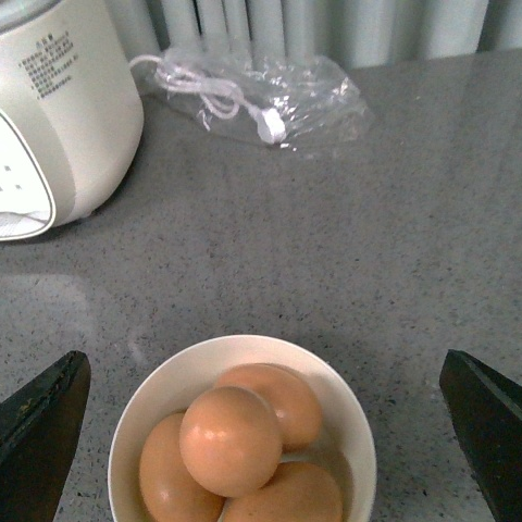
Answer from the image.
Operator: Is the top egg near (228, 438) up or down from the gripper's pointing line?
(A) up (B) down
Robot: (B) down
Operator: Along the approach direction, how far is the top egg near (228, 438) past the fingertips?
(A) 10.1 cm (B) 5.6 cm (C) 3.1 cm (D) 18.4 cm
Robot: (C) 3.1 cm
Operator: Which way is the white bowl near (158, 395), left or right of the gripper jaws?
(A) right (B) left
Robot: (B) left
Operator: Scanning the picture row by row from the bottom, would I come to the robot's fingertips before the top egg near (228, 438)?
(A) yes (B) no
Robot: (B) no
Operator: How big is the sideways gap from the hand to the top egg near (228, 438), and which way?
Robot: Left by 0.6 cm
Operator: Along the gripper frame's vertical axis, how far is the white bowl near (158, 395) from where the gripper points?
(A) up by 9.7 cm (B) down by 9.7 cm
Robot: (B) down by 9.7 cm
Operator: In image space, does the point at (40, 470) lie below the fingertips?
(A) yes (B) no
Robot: (A) yes
